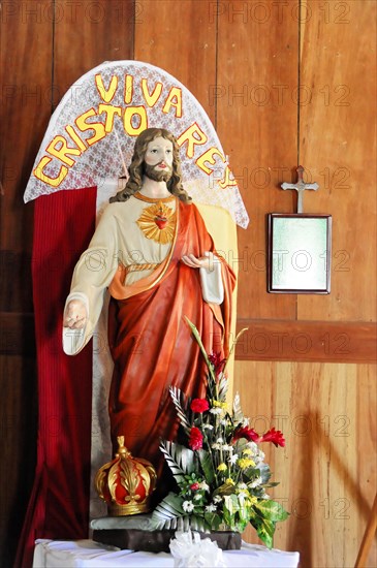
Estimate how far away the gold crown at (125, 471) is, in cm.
353.1
